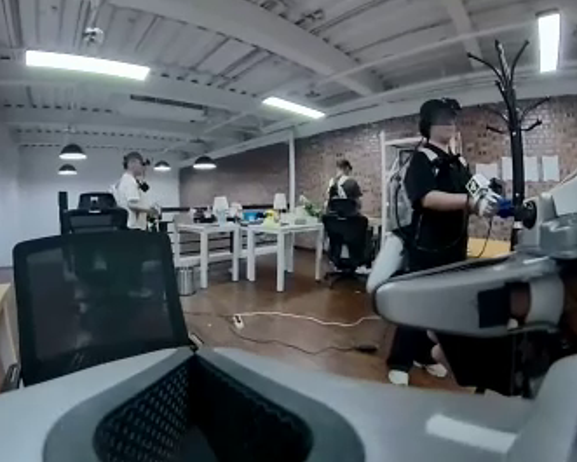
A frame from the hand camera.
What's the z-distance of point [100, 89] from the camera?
Approx. 2.800 m.

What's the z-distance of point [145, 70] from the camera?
Approx. 2.070 m.

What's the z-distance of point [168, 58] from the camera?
Approx. 2.847 m.

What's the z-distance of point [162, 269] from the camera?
Approx. 0.746 m.

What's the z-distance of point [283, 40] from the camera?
Approx. 2.456 m.

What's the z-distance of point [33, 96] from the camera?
Approx. 2.557 m.

